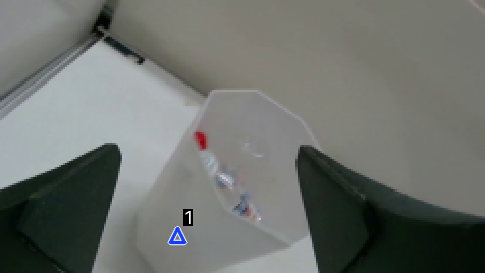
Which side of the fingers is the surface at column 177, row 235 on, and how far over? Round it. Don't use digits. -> left: five centimetres
